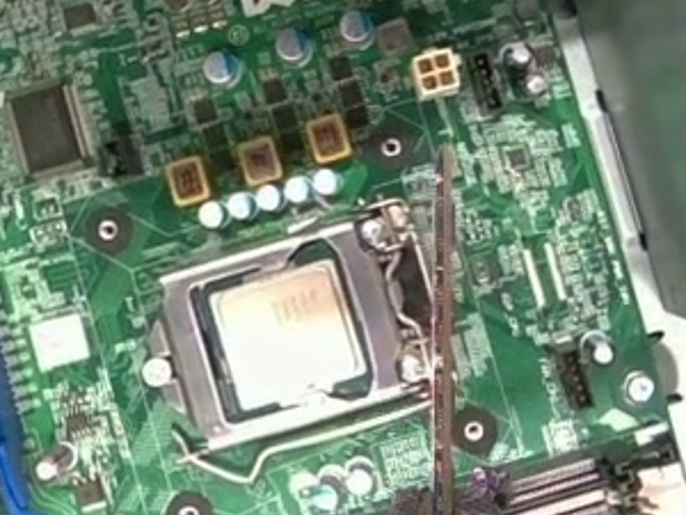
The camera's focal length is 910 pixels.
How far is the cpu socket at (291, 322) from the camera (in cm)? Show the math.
Real size ≈ 4.6 cm
Opposite edges: (266, 246), (324, 420)
Apparent size = √((324 − 266)² + (420 − 246)²) = 183 px
Distance = focal length × real size ÷ apparent size = 910 × 4.6 ÷ 183 = 22.9 cm
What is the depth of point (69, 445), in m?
0.230
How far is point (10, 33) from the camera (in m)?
0.234
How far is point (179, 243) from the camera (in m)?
0.233
